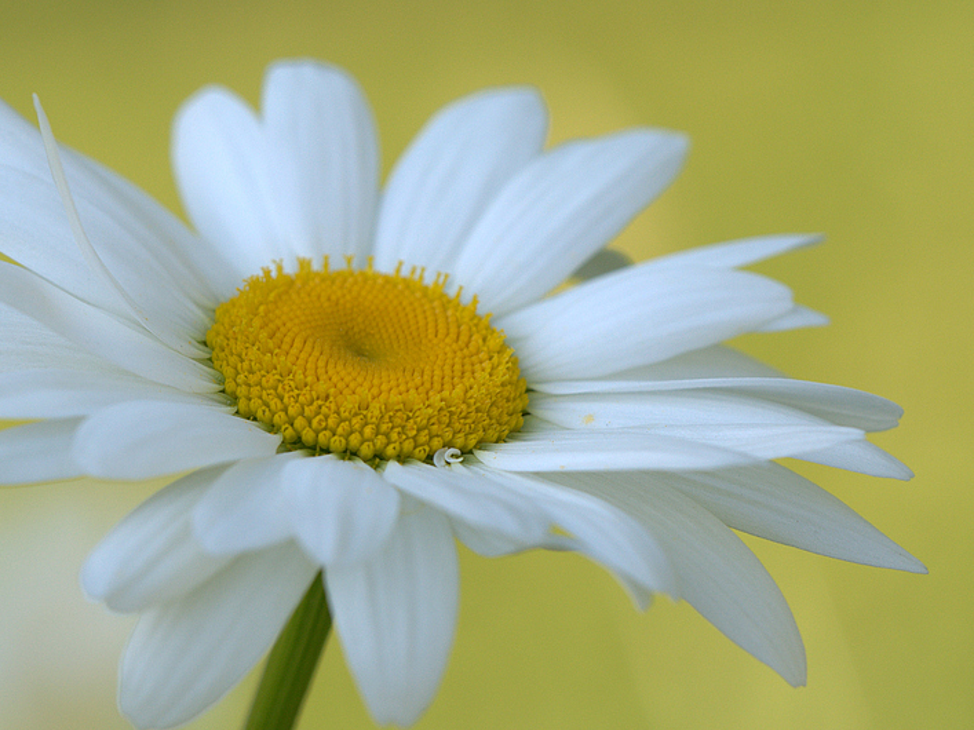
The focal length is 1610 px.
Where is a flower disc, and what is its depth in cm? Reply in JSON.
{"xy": [367, 362], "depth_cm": 7.8}
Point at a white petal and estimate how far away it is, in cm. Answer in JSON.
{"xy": [755, 389], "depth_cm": 7.4}
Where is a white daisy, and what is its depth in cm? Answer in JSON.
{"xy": [360, 376], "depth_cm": 7.5}
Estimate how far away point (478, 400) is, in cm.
7.6
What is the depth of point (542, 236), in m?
0.087
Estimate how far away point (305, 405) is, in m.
0.073
